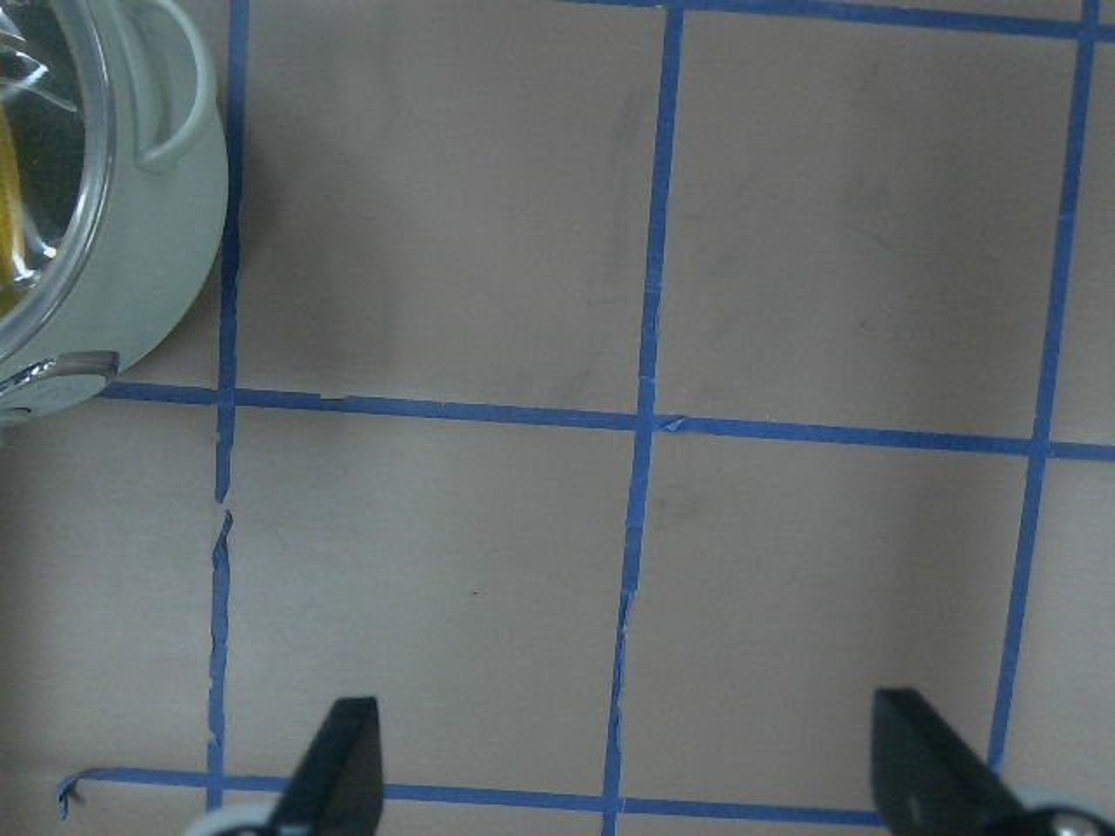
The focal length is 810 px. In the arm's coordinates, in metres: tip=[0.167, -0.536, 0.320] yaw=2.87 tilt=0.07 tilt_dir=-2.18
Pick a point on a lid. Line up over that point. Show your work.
Lid: pixel (53, 65)
Where the gripper would land: (575, 494)
Offset right in the picture ≈ -0.264 m
Offset up in the picture ≈ 0.235 m
Picture right, in the arm's axes = (cos(yaw), sin(yaw)) = (cos(2.87), sin(2.87)) = (-0.963, 0.268)
Picture up, in the arm's axes = (-sin(yaw), cos(yaw)) = (-0.268, -0.963)
Move = offset right · picture right + offset up · picture up = -0.264 · (-0.963, 0.268) + 0.235 · (-0.268, -0.963) = (0.191, -0.297) m
New position = tip + move = (0.167, -0.536) + (0.191, -0.297) = (0.358, -0.833) m
Length of the move = √(0.191² + (-0.297)²) = 0.353 m
Lined up before moving (within 0.02 m)? 0.353 ≥ 0.02, so no
